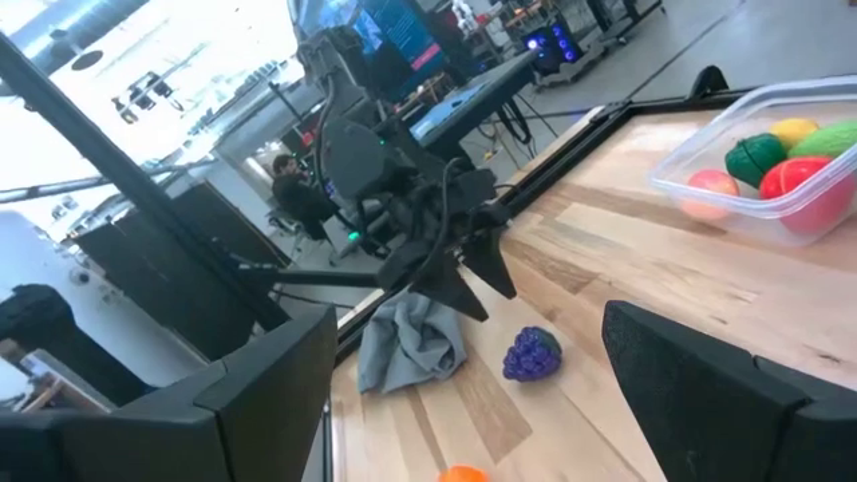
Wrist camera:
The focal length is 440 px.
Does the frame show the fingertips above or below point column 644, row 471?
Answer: The fingertips appear above point column 644, row 471 in the frame.
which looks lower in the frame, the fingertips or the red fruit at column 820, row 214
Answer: The fingertips are lower in the frame.
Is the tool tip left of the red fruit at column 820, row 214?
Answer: yes
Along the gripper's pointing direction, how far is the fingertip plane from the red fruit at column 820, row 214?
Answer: Still 0.23 meters.
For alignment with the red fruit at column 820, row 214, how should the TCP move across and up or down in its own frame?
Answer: Go 0.30 meters right and 0.04 meters down.
